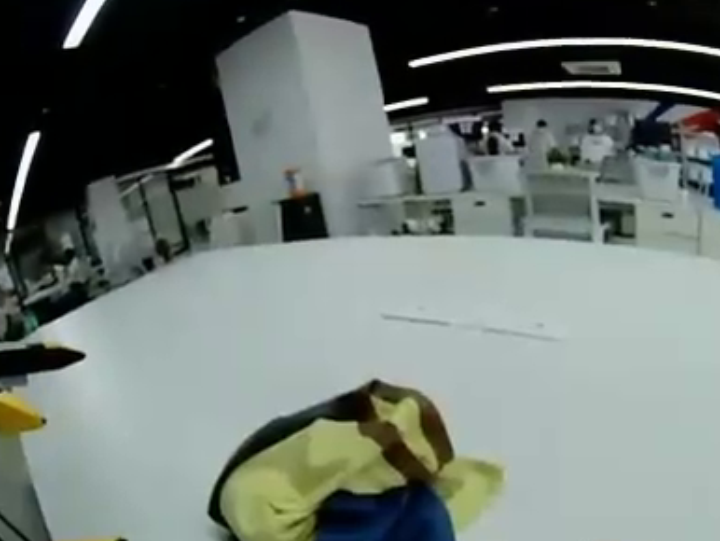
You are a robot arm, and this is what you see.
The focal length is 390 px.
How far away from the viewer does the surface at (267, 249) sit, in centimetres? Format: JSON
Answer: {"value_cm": 159.5}
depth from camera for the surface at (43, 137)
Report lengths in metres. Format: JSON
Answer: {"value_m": 3.484}
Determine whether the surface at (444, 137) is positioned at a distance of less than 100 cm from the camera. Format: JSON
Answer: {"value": false}
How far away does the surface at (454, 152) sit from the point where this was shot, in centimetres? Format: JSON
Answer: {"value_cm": 252.2}
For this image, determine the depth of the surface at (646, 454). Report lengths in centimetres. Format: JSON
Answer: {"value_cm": 25.1}
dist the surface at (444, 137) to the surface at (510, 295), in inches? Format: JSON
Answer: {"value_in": 83.7}
